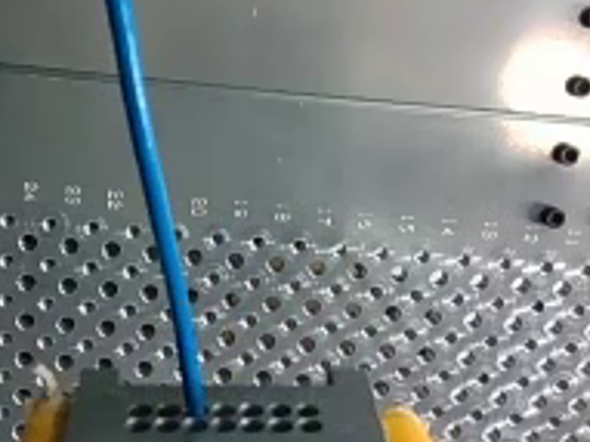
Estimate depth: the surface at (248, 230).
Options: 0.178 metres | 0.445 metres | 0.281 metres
0.445 metres
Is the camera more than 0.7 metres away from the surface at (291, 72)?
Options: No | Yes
No
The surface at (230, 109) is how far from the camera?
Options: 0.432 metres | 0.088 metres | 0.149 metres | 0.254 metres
0.432 metres
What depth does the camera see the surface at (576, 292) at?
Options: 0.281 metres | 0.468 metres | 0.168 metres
0.468 metres
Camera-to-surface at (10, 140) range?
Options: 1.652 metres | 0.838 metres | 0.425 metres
0.425 metres
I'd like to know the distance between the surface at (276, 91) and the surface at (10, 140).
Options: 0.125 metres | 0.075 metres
0.125 metres
